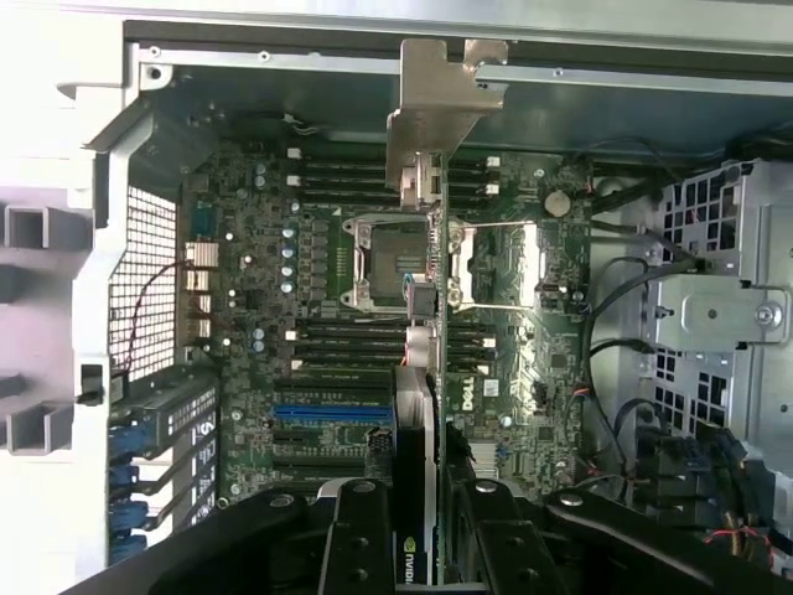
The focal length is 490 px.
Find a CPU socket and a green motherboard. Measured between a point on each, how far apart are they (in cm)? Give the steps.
CPU socket: pixel (389, 242), depth ≈ 37.5 cm
Green motherboard: pixel (301, 217), depth ≈ 37.3 cm
Difference across the image ≈ 7.0 cm
Depth difference = 37.5 - 37.3 = 0.2 cm
Distance = √(difference across the image² + depth difference²) = √(7.0² + 0.2²) = 7.0 cm
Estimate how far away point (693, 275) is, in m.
0.305
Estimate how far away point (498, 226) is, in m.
0.378
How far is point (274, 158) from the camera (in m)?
0.370
